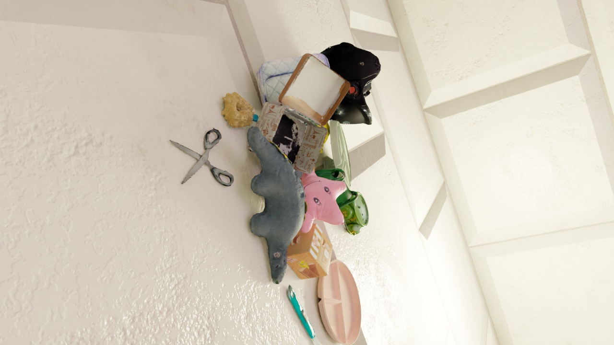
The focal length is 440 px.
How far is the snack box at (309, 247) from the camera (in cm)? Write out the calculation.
Edge pixels: (313, 224), (313, 278)
Real span ≈ 13.4 cm
Span in pixels = 278 - 224 = 54 px
Distance from the camera = focal length · real span / span in pixels = 440 · 13.4 / 54 = 109.2 cm
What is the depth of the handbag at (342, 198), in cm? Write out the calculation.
Edge pixels: (324, 169), (349, 205)
Real span ≈ 12.3 cm
Span in pixels = √((349 - 324)² + (205 - 169)²) = 44 px
Distance from the camera = focal length · real span / span in pixels = 440 · 12.3 / 44 = 123.0 cm
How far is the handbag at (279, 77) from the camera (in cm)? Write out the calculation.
Edge pixels: (257, 80), (329, 66)
Real span ≈ 19.3 cm
Span in pixels = √((329 - 257)² + (80 - 66)²) = 73 px
Distance from the camera = focal length · real span / span in pixels = 440 · 19.3 / 73 = 116.3 cm
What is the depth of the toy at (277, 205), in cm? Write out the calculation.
Edge pixels: (273, 143), (277, 283)
Real span ≈ 31.5 cm
Span in pixels = √((277 - 273)² + (283 - 143)²) = 140 px
Distance from the camera = focal length · real span / span in pixels = 440 · 31.5 / 140 = 99.0 cm
